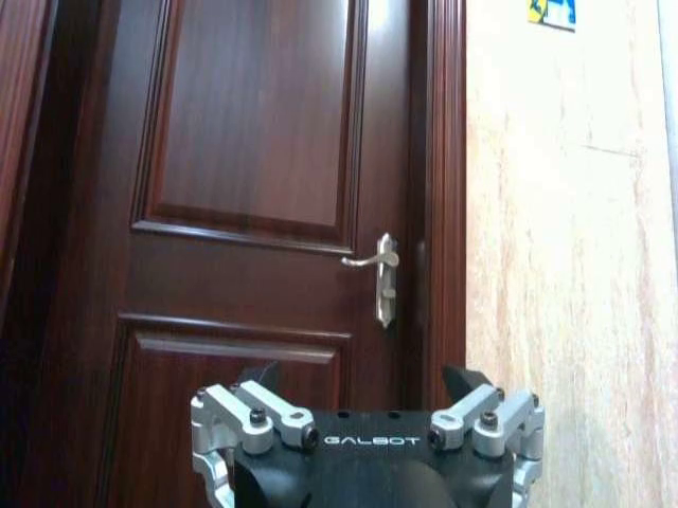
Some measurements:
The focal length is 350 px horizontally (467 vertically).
From this vantage point, how far off is the point at (69, 240)? Measure in cm.
roughly 62.3 cm

What's the spatial distance between the point at (69, 240) and the point at (15, 59)? Measure in cm.
roughly 22.8 cm

How far into the scene is the point at (614, 466), counting from the camera? Measure in cm.
roughly 65.0 cm

Is the point at (652, 247) at less than 100 cm from the camera?
yep

What's the straight distance from the point at (614, 466) over to the point at (652, 247)? Measure in cm.
roughly 35.3 cm

Tell me the distance from the viewpoint to the point at (625, 258). Measure in cm.
roughly 71.1 cm

Which of the point at (15, 59) or the point at (598, 465) is the shorter distance from the camera?
the point at (15, 59)

